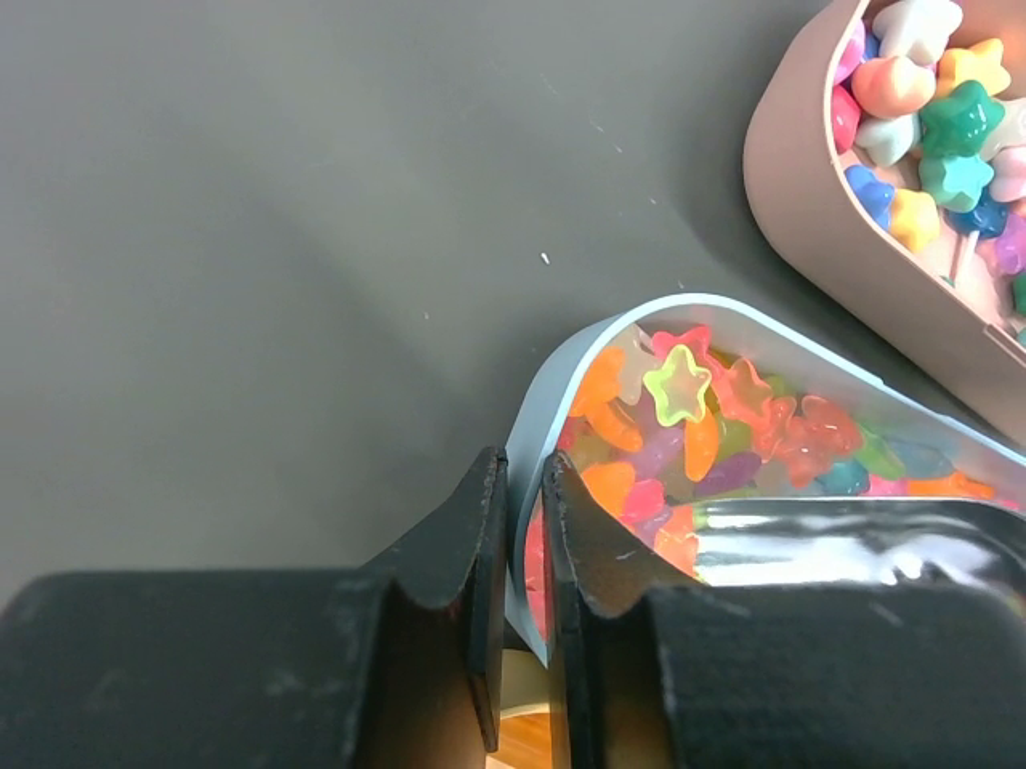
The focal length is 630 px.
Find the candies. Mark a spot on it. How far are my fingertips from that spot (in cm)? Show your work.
Where the fingertips would meet: pixel (525, 466), depth ~ 14.9 cm
Candies: pixel (688, 386), depth ~ 17.2 cm
Ahead = object depth - fingertip depth = 17.2 - 14.9 = 2.3 cm
Right of the fingertips ~ 4.5 cm
Down from the fingertips ~ -1.9 cm
Distance = sqrt(ahead**2 + right**2 + down**2) = sqrt(2.3**2 + 4.5**2 + (-1.9)**2) = 5.4 cm
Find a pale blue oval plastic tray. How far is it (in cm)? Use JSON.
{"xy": [547, 399], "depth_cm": 14.6}
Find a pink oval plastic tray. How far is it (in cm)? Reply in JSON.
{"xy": [803, 209], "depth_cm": 17.4}
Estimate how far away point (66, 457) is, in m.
0.141
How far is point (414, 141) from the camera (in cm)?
16.9
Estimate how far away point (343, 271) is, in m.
0.162
